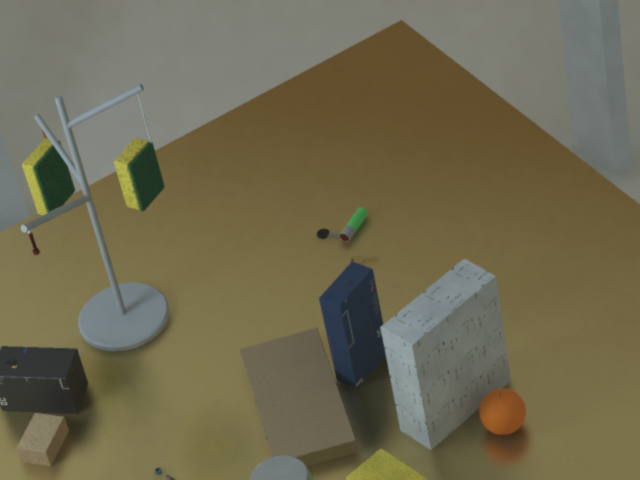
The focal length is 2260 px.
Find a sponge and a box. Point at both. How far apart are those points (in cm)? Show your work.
Sponge: pixel (139, 174), depth ≈ 327.8 cm
Box: pixel (446, 353), depth ≈ 315.3 cm
Difference across the image ≈ 50.7 cm
Depth difference = 327.8 − 315.3 = 12.5 cm
Total distance = √(difference across the image² + depth difference²) = √(50.7² + 12.5²) = 52.2 cm
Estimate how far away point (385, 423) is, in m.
3.28
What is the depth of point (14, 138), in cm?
494.7
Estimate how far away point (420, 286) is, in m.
3.48
